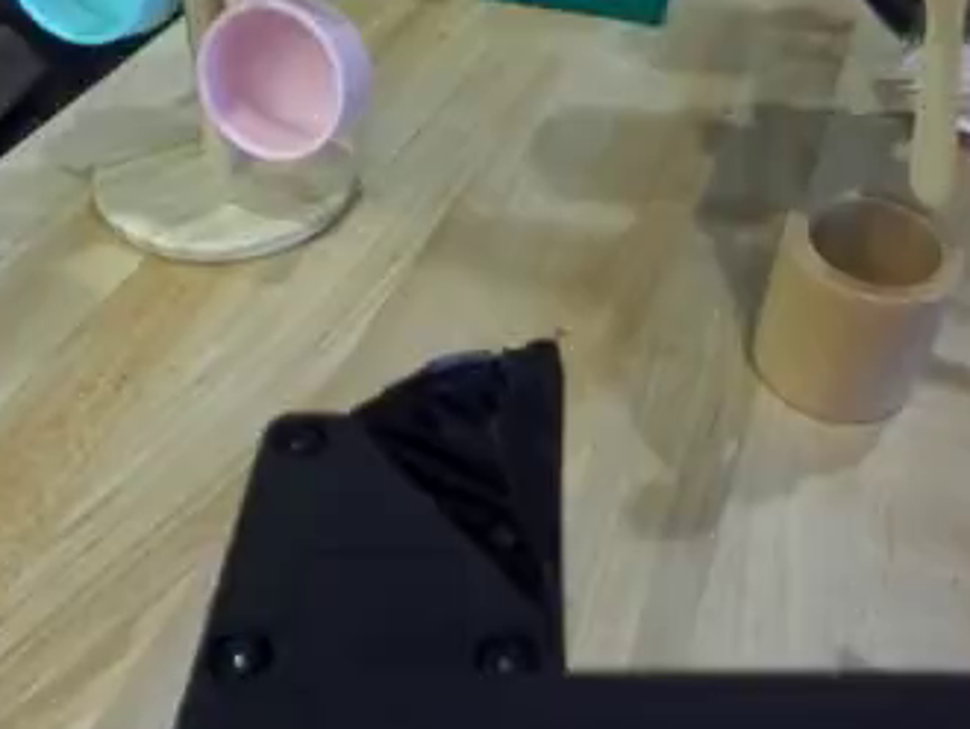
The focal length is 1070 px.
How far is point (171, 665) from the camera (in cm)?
28.5
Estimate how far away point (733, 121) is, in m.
0.500
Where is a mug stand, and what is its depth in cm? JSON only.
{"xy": [198, 204], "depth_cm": 41.0}
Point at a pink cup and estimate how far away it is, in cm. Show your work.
Position in the image: (283, 72)
Edges: (225, 13), (335, 131)
Size in pixels = √((335 − 225)² + (131 − 13)²) = 161 px
Actual size ≈ 5.3 cm
Depth = focal length × actual size / size in pixels = 1070 × 5.3 / 161 = 35.2 cm
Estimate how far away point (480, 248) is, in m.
0.418
